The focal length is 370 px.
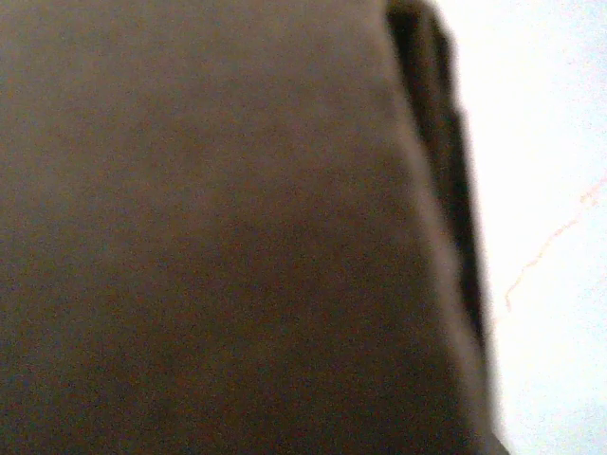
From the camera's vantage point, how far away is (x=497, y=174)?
0.699ft

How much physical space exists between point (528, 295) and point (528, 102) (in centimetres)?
11.3

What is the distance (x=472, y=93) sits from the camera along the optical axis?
21.7 cm

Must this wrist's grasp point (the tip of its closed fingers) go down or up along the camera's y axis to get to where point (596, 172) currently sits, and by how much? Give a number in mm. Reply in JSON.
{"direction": "up", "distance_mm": 67}

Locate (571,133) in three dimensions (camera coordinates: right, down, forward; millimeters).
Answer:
(161, -56, 220)

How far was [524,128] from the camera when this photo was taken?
0.218m

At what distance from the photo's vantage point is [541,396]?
203 millimetres

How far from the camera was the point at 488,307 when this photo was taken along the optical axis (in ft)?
0.671

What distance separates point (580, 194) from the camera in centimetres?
21.7

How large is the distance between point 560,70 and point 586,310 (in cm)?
14.3

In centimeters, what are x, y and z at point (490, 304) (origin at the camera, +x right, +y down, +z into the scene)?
(10.5, 4.3, 20.5)

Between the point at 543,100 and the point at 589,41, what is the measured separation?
5.1 cm

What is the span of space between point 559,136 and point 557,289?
91mm

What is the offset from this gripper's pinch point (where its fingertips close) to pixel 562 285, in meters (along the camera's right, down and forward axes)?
(0.147, 0.000, 0.116)

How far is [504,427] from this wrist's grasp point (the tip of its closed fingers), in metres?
0.168

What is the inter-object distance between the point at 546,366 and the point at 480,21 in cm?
20.4

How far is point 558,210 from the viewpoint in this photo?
21.4cm

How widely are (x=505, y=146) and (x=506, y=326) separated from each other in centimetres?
10.3

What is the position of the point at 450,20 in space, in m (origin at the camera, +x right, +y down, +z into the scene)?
(0.089, -0.124, 0.220)

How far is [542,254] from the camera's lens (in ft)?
0.691

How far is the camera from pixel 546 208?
0.214 meters
